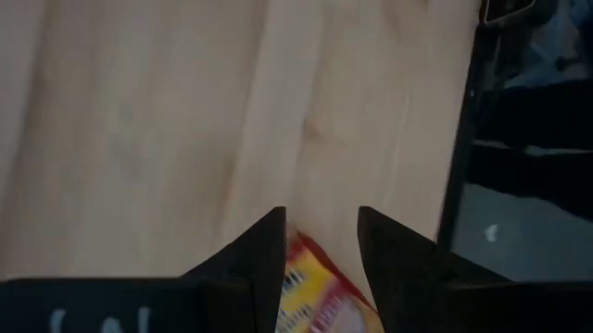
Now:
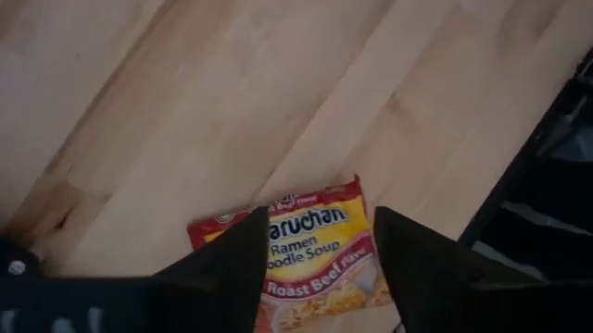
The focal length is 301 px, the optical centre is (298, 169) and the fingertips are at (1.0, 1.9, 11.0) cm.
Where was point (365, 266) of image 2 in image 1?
[345, 313]
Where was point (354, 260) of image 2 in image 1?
[332, 314]
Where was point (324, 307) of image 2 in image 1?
out of view
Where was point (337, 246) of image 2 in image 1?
[311, 308]
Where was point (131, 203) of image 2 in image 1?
out of view
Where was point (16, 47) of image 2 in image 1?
out of view
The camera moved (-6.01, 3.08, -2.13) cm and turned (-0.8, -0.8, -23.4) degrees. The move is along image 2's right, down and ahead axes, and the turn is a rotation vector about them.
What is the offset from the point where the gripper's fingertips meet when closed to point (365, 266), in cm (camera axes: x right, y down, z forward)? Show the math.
Same point in image 1: (345, 313)
Lens distortion: small
Corrected for the turn = (345, 313) rotated by (0.8, 0.8, 23.4) degrees = (289, 316)
Disparity in x = 289 - 365 = -76 px
Pixels from centre = 289 - 298 = -9 px
Depth = (focal length * move right - pixels from centre * move ahead) / disparity = (301 * (-6.01) - (-9) * (-2.13)) / (-76) = (-1809.01 - 19.17) / (-76) = -1828.18 / (-76) = 24.1 cm
Right of the camera = (x - centre x) * depth / focal length = (365 - 298) * 24.1 / 301 = 5.4 cm
Down from the camera = (y - centre y) * depth / focal length = (266 - 169) * 24.1 / 301 = 7.8 cm
From the fingertips = (right, down, depth) - fingertips = (5.4, 7.8, 24.1) - (1.0, 1.9, 11.0) = (4.4, 5.9, 13.1) cm
Between the fingers? no
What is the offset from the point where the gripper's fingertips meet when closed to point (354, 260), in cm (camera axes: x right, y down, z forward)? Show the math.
Same point in image 1: (332, 314)
Lens distortion: small
Corrected for the turn = (332, 314) rotated by (0.8, 0.8, 23.4) degrees = (277, 311)
Disparity in x = 277 - 354 = -77 px
Pixels from centre = 277 - 298 = -21 px
Depth = (focal length * move right - pixels from centre * move ahead) / disparity = (301 * (-6.01) - (-21) * (-2.13)) / (-77) = (-1809.01 - 44.73) / (-77) = -1853.74 / (-77) = 24.1 cm
Right of the camera = (x - centre x) * depth / focal length = (354 - 298) * 24.1 / 301 = 4.5 cm
Down from the camera = (y - centre y) * depth / focal length = (260 - 169) * 24.1 / 301 = 7.3 cm
From the fingertips = (right, down, depth) - fingertips = (4.5, 7.3, 24.1) - (1.0, 1.9, 11.0) = (3.5, 5.4, 13.1) cm
Between the fingers? no
